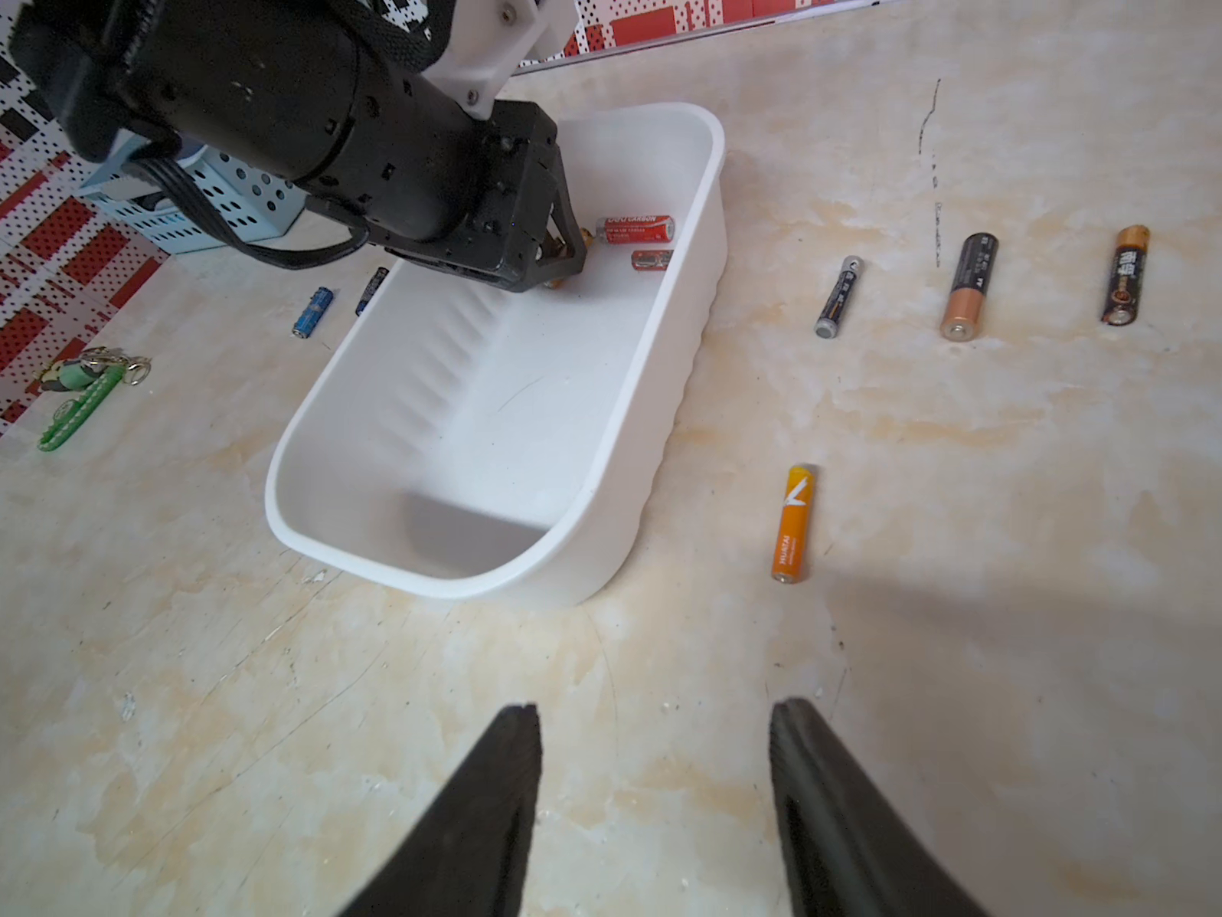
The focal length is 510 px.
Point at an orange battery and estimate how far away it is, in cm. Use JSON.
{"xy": [798, 481], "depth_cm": 20.7}
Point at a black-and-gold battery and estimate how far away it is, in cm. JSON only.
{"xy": [1125, 283], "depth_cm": 20.4}
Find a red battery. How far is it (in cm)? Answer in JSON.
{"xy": [645, 229], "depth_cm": 30.6}
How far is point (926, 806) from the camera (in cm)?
15.3
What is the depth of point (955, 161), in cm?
27.7
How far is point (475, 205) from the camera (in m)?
0.222
